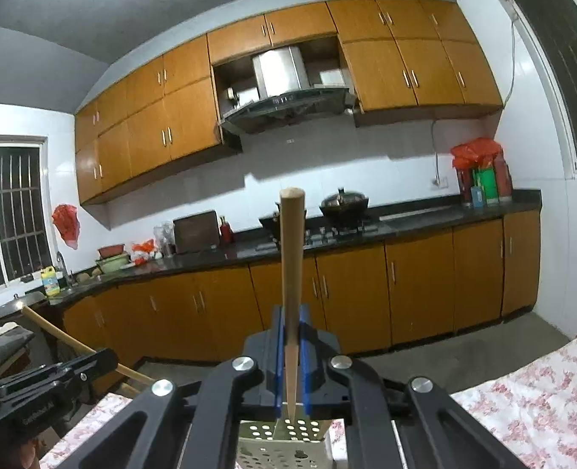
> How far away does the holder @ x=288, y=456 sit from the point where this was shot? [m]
approx. 0.22 metres
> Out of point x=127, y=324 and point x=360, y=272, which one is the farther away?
point x=127, y=324
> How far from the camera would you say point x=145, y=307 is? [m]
approx. 1.65 metres
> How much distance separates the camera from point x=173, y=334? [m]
approx. 1.65 metres
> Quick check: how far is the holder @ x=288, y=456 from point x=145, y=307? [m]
approx. 1.79 metres
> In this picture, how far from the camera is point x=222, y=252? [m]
approx. 1.74 metres
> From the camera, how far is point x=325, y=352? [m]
approx. 0.08 metres
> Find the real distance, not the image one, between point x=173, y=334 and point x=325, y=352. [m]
approx. 1.90 metres
